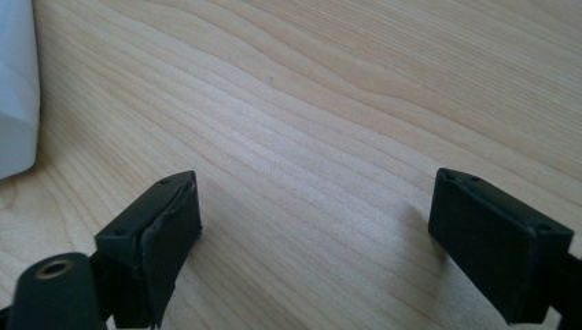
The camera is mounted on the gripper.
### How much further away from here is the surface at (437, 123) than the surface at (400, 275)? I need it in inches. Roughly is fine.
1 inch

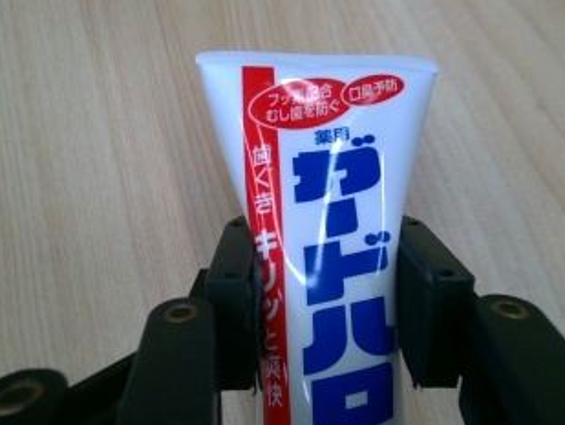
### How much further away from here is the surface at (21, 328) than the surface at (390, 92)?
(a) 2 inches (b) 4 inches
(a) 2 inches

